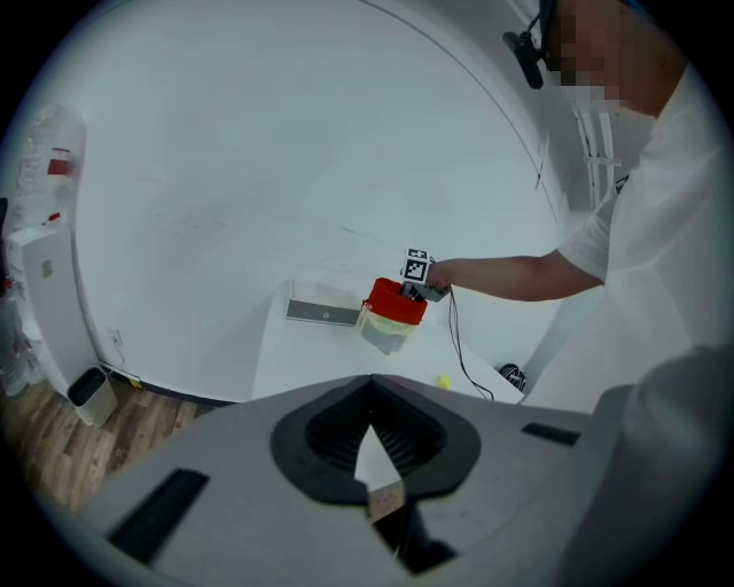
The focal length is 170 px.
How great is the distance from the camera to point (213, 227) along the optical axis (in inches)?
16.32

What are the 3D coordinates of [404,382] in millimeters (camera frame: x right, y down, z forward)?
(21, 54, 98)

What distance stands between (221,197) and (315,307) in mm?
458

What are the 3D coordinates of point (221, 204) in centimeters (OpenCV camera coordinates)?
(-45.2, -27.3, 40.1)

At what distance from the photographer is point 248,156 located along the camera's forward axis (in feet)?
1.236

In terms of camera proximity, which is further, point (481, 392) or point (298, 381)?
point (481, 392)

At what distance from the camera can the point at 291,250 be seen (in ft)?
1.778

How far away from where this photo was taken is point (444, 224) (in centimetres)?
73.1

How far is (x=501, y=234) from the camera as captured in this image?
0.924 meters

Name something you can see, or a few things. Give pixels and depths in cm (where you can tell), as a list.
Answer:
- container (395,306): 46.2 cm
- wooden block (384,502)

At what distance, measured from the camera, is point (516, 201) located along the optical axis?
0.882m

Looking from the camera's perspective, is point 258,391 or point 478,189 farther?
point 478,189

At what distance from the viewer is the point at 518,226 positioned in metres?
0.984

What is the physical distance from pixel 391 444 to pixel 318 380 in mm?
289

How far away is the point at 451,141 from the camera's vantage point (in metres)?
0.583

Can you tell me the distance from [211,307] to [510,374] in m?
2.706

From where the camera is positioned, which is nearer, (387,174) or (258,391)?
(258,391)

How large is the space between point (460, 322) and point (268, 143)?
4.224 feet
